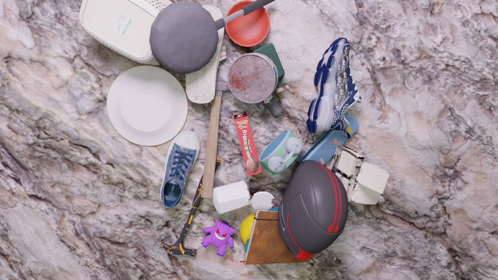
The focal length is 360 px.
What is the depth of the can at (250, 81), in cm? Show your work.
Endpoints: (252, 52), (252, 103)
Actual size ≈ 13.6 cm
Apparent size = 103 - 52 = 51 px
Depth = focal length · actual size / apparent size = 360 · 13.6 / 51 = 96.0 cm
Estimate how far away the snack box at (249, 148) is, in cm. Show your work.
Endpoints: (239, 113), (255, 174)
Actual size ≈ 17.3 cm
Apparent size = √((255 - 239)² + (174 - 113)²) = 63 px
Depth = focal length · actual size / apparent size = 360 · 17.3 / 63 = 98.9 cm
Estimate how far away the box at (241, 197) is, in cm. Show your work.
Endpoints: (212, 201), (273, 196)
Actual size ≈ 17.4 cm
Apparent size = √((273 - 212)² + (201 - 196)²) = 61 px
Depth = focal length · actual size / apparent size = 360 · 17.4 / 61 = 102.7 cm
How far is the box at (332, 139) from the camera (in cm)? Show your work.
Endpoints: (300, 162), (349, 113)
Actual size ≈ 20.1 cm
Apparent size = √((349 - 300)² + (162 - 113)²) = 69 px
Depth = focal length · actual size / apparent size = 360 · 20.1 / 69 = 104.9 cm
